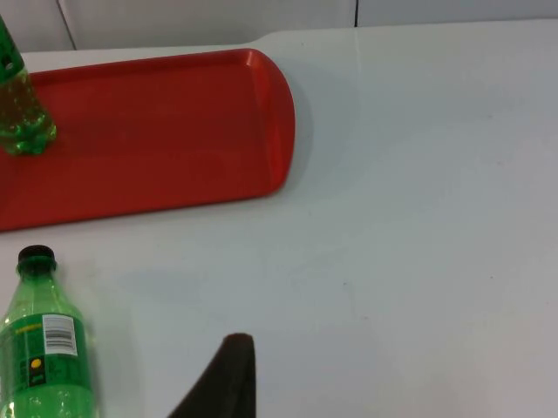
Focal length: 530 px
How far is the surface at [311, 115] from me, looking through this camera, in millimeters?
~612 millimeters.

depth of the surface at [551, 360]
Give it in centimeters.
~40.4 centimeters.

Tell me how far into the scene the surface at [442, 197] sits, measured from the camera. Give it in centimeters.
~51.8 centimeters.

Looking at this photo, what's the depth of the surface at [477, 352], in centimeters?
~41.2 centimeters.

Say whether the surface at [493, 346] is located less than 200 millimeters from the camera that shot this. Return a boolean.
False

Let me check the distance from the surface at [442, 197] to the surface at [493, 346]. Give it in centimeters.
~15.9 centimeters.

